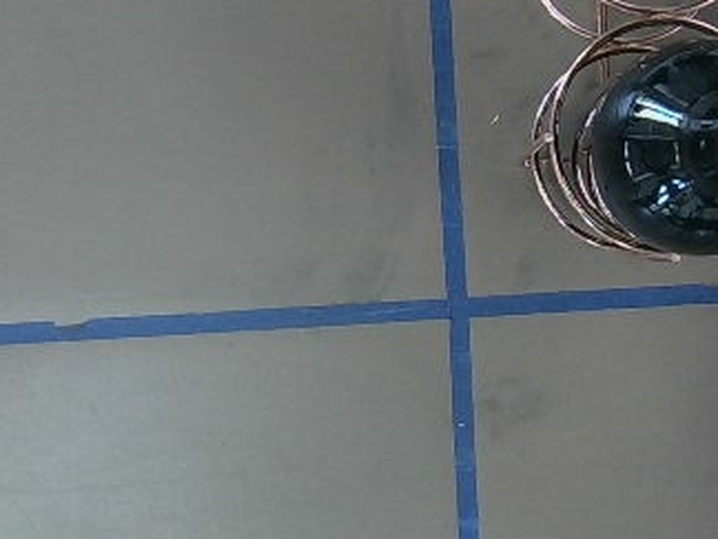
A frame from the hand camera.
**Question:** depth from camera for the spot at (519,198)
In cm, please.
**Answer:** Around 48.5 cm.

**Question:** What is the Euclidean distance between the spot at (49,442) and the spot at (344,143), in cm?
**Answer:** About 19.9 cm.

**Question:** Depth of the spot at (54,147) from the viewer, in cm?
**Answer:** 49.8 cm or so.

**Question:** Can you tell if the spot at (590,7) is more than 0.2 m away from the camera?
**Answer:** yes

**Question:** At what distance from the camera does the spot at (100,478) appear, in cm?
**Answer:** Around 50.3 cm.

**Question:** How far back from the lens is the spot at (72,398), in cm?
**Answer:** Its depth is about 50.3 cm.

